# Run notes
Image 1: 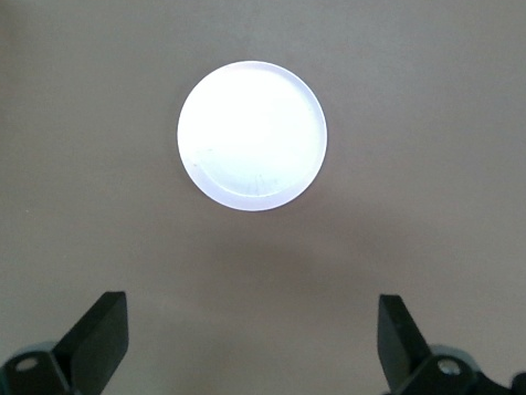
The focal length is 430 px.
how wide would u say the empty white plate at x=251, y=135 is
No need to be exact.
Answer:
19 centimetres.
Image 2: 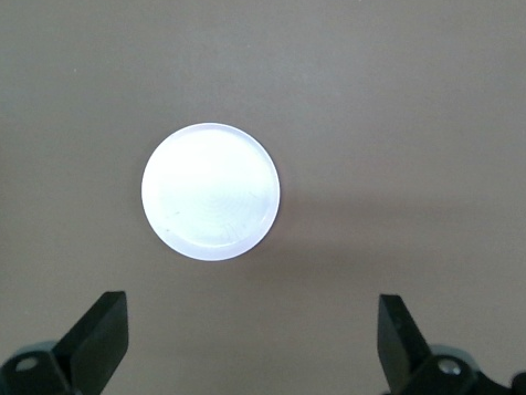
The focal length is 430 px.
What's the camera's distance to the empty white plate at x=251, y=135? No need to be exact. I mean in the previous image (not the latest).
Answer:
54 centimetres.
